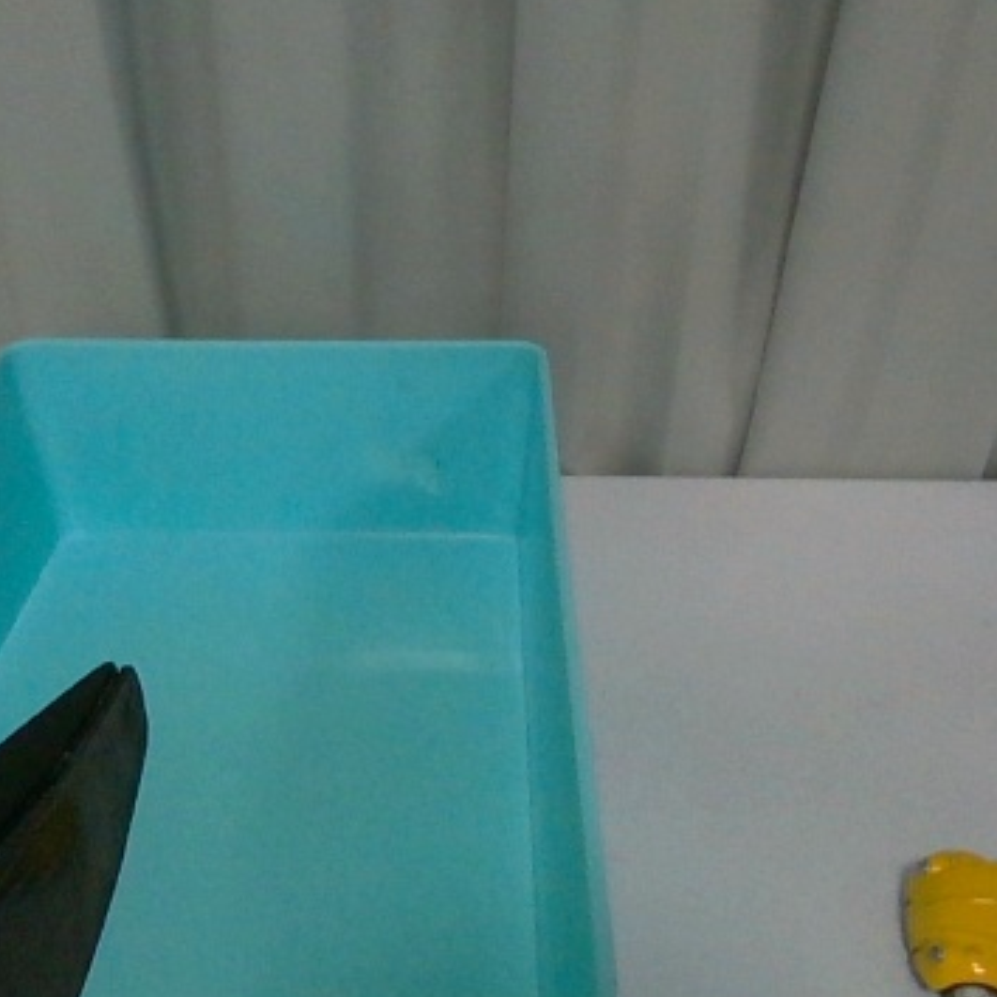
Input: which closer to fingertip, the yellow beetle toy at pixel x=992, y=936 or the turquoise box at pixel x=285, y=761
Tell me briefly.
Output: Looks like the yellow beetle toy.
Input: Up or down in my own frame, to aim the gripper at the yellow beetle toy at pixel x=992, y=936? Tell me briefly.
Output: You'd move down.
